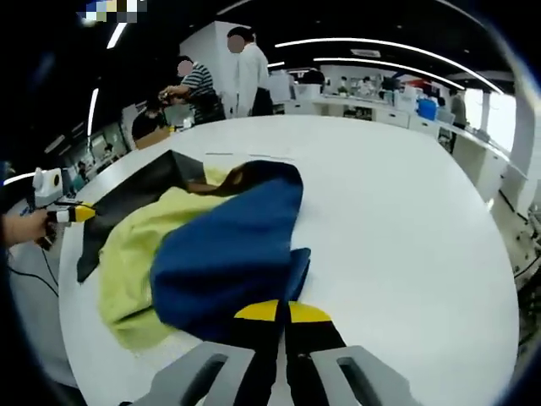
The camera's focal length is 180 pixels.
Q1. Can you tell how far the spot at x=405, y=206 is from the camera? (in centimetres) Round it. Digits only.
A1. 21

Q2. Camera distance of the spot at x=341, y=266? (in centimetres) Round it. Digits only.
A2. 16

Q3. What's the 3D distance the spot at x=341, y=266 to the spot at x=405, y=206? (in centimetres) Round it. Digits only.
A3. 15

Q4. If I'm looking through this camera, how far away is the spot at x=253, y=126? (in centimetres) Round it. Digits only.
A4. 71

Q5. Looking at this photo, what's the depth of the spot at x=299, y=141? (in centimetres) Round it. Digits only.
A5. 46

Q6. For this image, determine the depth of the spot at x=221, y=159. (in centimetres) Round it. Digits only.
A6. 42

